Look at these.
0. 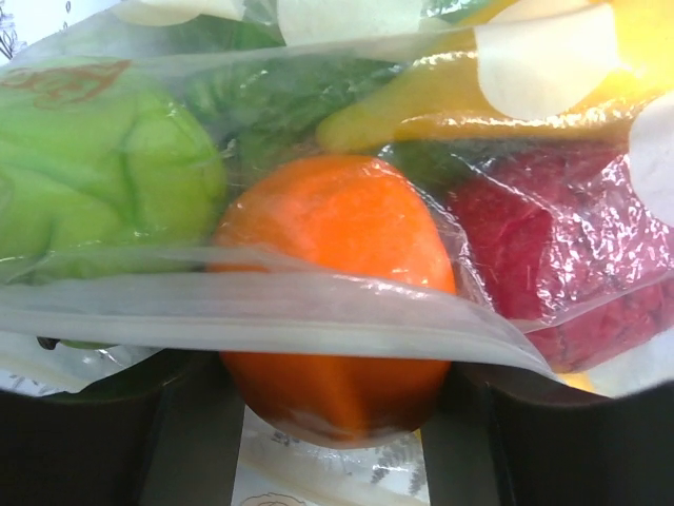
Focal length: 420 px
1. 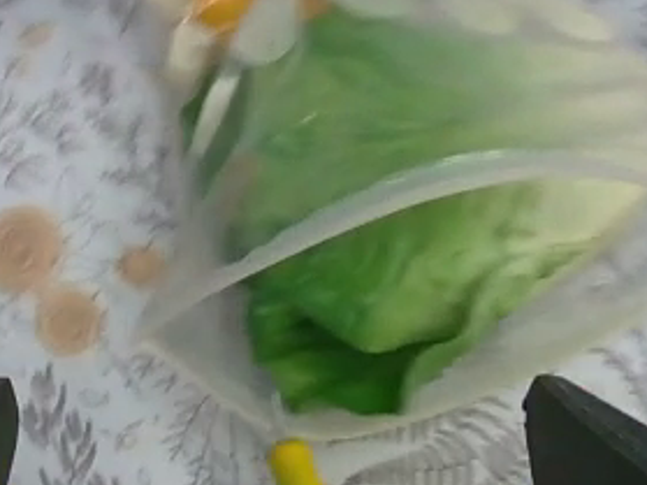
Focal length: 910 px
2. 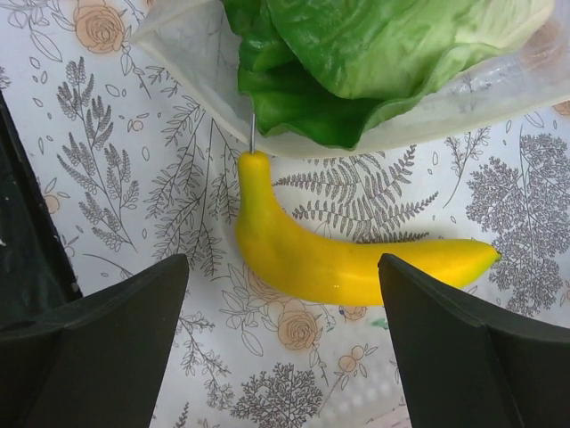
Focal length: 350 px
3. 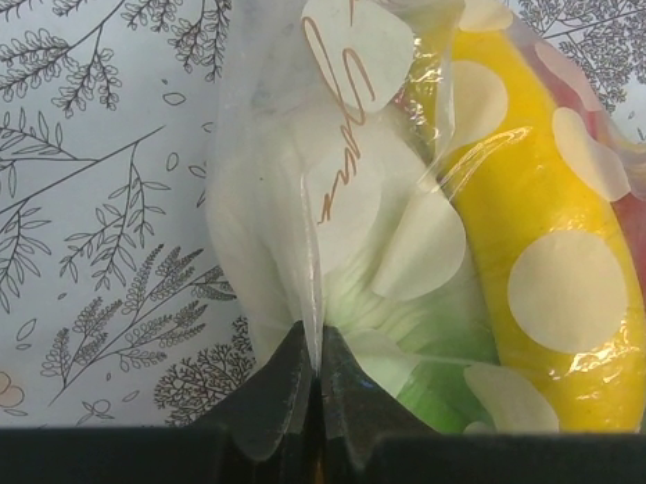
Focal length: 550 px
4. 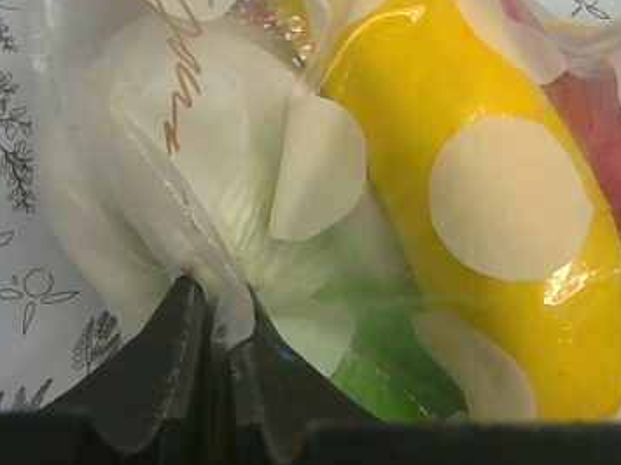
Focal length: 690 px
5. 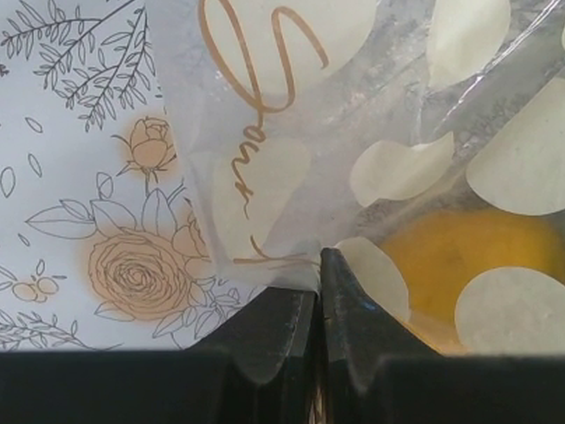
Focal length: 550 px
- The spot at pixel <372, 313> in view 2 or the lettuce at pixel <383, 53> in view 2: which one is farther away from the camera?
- The spot at pixel <372, 313> in view 2, it's more distant.
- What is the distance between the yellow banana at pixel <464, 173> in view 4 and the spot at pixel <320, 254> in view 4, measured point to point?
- It's about 3.3 centimetres.
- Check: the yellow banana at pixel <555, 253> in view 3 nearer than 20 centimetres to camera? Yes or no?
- yes
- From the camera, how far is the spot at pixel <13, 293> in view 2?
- Looks like 19.8 centimetres.
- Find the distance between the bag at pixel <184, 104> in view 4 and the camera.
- Looks like 13.1 centimetres.
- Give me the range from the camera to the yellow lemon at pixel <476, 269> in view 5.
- About 12.6 centimetres.
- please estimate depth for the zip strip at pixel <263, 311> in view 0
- The zip strip at pixel <263, 311> in view 0 sits about 8.7 centimetres away.
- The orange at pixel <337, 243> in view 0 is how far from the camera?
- It's about 9.0 centimetres away.
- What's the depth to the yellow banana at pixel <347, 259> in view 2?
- The depth is 19.2 centimetres.
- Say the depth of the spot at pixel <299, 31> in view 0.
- Roughly 10.6 centimetres from the viewpoint.
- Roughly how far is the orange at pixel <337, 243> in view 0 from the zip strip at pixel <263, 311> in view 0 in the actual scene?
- approx 2.1 centimetres
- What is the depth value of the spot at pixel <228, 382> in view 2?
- The depth is 22.2 centimetres.
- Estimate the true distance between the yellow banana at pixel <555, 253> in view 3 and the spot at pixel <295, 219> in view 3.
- Straight line: 6.3 centimetres.
